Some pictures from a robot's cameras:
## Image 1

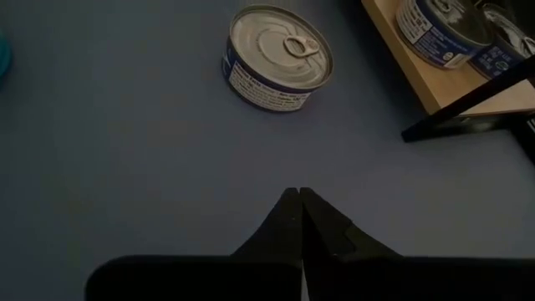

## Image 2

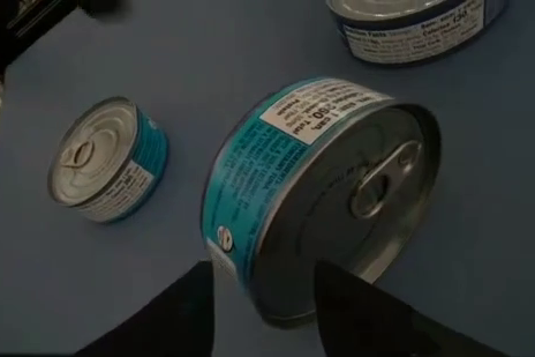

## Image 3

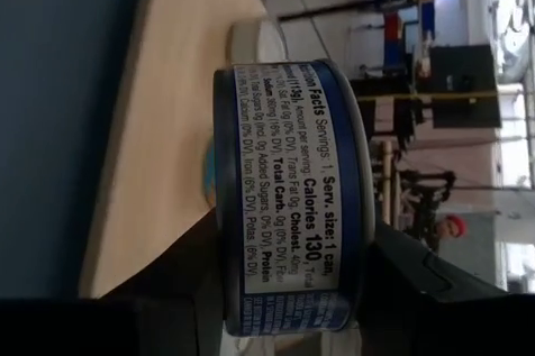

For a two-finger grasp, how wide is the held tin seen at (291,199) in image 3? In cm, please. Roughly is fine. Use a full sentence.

The held tin seen at (291,199) in image 3 is roughly 4cm across.

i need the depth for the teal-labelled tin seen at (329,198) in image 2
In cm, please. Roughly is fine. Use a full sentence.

The distance between the camera and the teal-labelled tin seen at (329,198) in image 2 comes out to 11cm.

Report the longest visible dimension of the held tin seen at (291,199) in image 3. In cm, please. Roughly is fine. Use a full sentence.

The physical length of the held tin seen at (291,199) in image 3 comes to roughly 7cm.

